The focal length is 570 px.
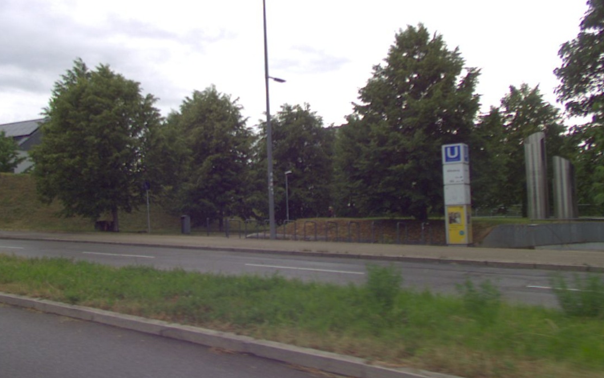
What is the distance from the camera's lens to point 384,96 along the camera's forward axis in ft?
82.3

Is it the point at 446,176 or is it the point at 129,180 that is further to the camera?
the point at 129,180

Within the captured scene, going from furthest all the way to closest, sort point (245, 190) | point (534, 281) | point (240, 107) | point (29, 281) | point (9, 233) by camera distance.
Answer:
1. point (240, 107)
2. point (245, 190)
3. point (9, 233)
4. point (534, 281)
5. point (29, 281)

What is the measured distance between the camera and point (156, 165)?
2726cm

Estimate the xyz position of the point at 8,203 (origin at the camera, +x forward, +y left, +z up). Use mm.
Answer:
(34909, 19019, -927)

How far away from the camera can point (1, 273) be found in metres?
9.85

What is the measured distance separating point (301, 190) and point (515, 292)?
97.1ft

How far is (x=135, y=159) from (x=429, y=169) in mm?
13526

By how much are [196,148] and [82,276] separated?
2606 centimetres

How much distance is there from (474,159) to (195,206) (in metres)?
16.2

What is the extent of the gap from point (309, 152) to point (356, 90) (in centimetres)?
1429

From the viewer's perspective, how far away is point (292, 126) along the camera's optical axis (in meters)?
41.0

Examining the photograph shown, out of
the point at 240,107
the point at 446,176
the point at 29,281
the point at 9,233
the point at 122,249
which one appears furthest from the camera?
the point at 240,107

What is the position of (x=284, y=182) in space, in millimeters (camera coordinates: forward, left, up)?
(38814, 1257, 423)

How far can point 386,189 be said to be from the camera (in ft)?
77.2

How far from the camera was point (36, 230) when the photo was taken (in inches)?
1274

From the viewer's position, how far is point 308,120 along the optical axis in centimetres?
4062

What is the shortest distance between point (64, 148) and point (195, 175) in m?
9.41

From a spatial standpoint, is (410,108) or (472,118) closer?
(472,118)

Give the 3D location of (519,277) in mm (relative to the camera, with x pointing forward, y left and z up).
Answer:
(11705, -4198, -1672)

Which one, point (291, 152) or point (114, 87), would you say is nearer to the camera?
point (114, 87)

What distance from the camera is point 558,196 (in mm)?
36853

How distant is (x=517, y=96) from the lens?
3935 cm
